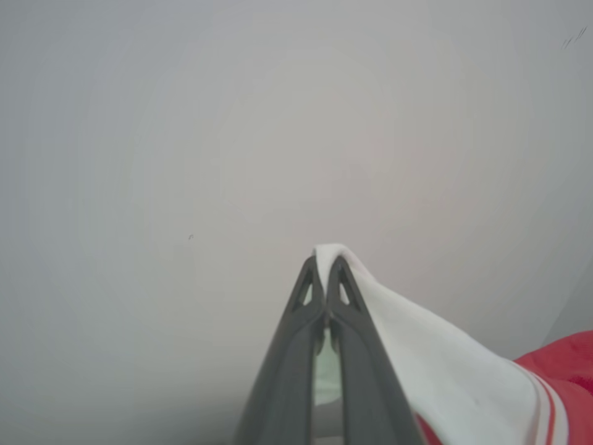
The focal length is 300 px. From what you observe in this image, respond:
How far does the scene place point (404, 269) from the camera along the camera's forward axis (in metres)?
0.50

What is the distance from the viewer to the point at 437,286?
20.57 inches

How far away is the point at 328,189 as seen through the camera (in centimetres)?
42.5

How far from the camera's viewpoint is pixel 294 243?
17.93 inches

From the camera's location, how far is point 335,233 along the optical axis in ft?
1.49

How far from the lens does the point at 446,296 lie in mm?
537

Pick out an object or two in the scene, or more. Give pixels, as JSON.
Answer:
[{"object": "garment", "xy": [448, 364]}]

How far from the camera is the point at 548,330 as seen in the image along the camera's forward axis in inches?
24.36
